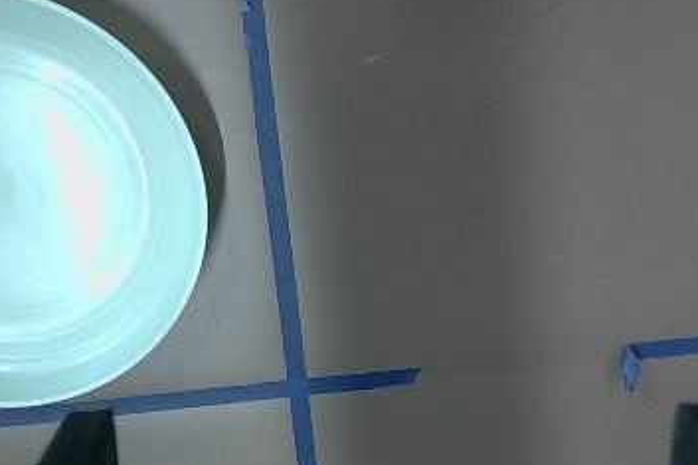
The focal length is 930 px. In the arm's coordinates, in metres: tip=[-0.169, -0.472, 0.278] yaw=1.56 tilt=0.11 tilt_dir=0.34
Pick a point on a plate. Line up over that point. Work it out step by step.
Plate: at (18, 285)
Going straight down, the gripper lands at: (340, 103)
Error right in the picture ≈ -0.157 m
Error up in the picture ≈ -0.084 m
Picture right, in the arm's axes = (cos(yaw), sin(yaw)) = (cos(1.56), sin(1.56)) = (0.011, 1.000)
Picture up, in the arm's axes = (-sin(yaw), cos(yaw)) = (-1.000, 0.011)
Move = error right · picture right + error up · picture up = -0.157 · (0.011, 1.000) + (-0.084) · (-1.000, 0.011) = (0.082, -0.158) m
Goal = tip + move = (-0.169, -0.472) + (0.082, -0.158) = (-0.087, -0.630) m
Length of the move = √(0.082² + (-0.158)²) = 0.178 m
Lined up already (within 0.02 m)? 0.178 ≥ 0.02, so no
